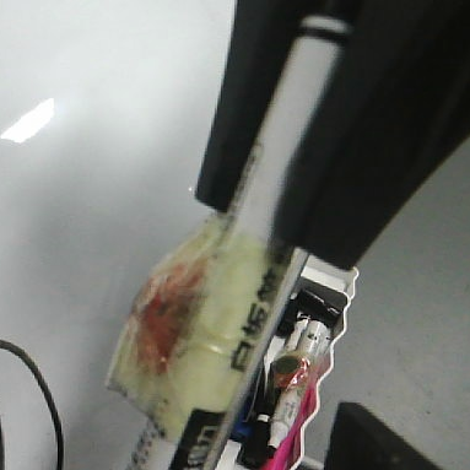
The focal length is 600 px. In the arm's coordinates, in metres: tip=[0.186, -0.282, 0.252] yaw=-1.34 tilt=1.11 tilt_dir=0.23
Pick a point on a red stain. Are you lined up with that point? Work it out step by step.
Red stain: pixel (166, 322)
Spot straight below the gripper: (166, 442)
Gap right in the picture ≈ -0.001 m
Gap up in the picture ≈ 0.013 m
Picture right, in the arm's axes = (cos(yaw), sin(yaw)) = (cos(-1.34), sin(-1.34)) = (0.229, -0.973)
Picture up, in the arm's axes = (-sin(yaw), cos(yaw)) = (0.973, 0.229)
Move = gap right · picture right + gap up · picture up = -0.001 · (0.229, -0.973) + 0.013 · (0.973, 0.229) = (0.012, 0.004) m
Goal = tip + move = (0.186, -0.282) + (0.012, 0.004) = (0.198, -0.278) m
Length of the move = √(0.012² + 0.004²) = 0.013 m
Lined up (within 0.02 m)? 0.013 < 0.02, so yes
